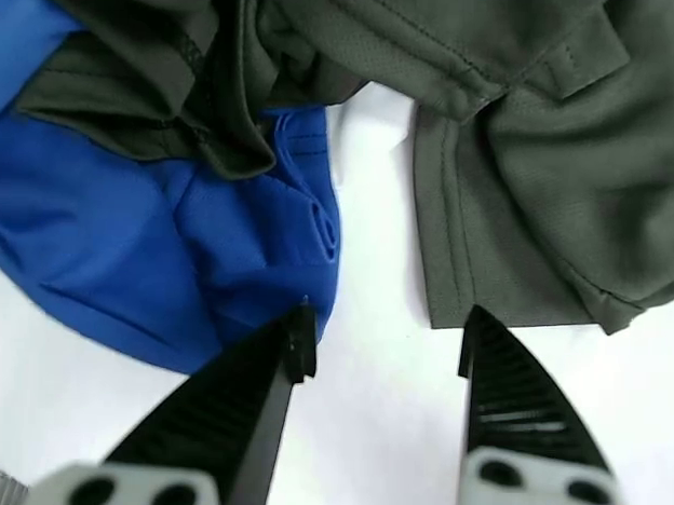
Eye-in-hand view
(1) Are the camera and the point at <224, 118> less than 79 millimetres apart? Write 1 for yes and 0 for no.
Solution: 0
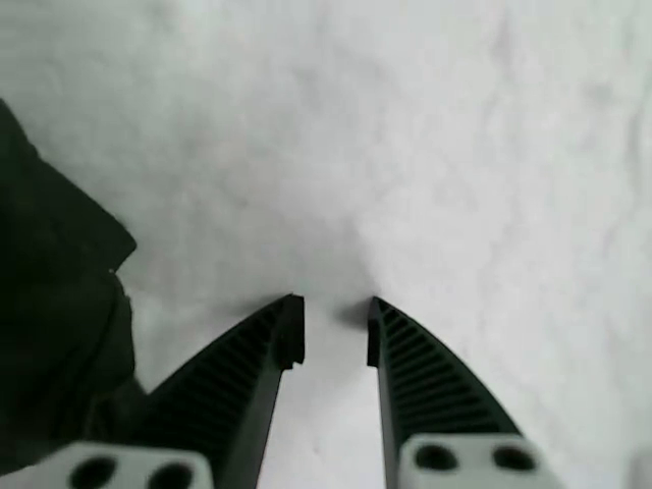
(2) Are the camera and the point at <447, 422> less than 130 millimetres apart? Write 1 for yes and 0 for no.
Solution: 1
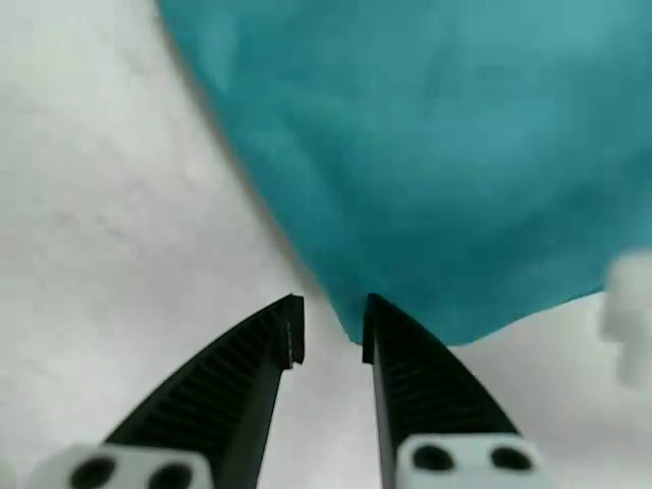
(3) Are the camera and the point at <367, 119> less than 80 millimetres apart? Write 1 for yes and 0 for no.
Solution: 0
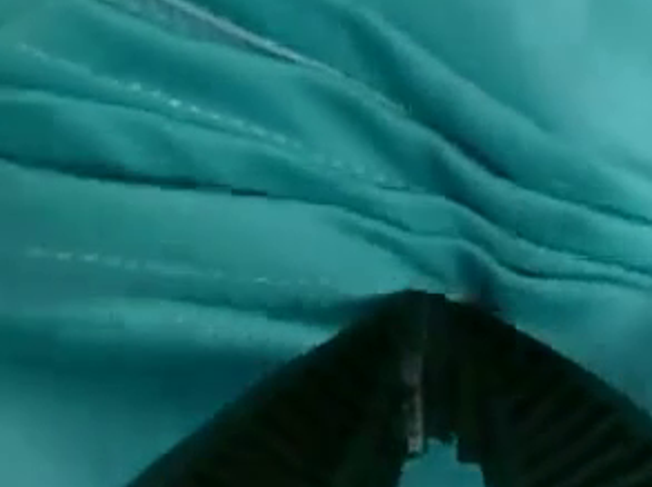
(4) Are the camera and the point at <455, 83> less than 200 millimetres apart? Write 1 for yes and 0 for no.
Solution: 1
